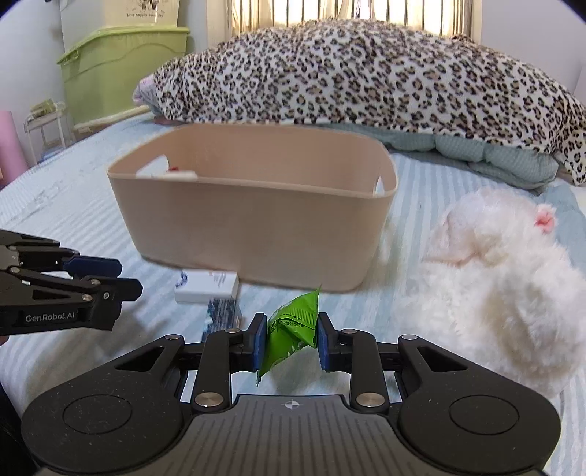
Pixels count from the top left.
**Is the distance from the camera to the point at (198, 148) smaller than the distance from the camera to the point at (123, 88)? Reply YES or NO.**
YES.

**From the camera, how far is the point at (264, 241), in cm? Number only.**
23.3

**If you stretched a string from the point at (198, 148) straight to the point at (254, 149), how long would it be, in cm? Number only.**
9.1

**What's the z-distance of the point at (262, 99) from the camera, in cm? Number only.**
66.7

